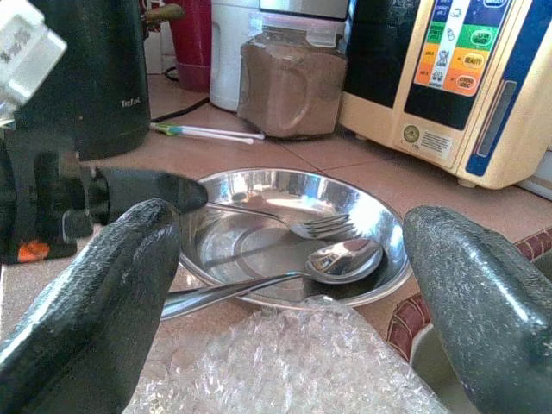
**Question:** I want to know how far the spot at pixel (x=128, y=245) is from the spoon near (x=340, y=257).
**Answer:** 7.0 in

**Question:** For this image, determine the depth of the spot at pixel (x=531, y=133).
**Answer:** 12.5 in

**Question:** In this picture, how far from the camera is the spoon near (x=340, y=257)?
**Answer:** 9.0 in

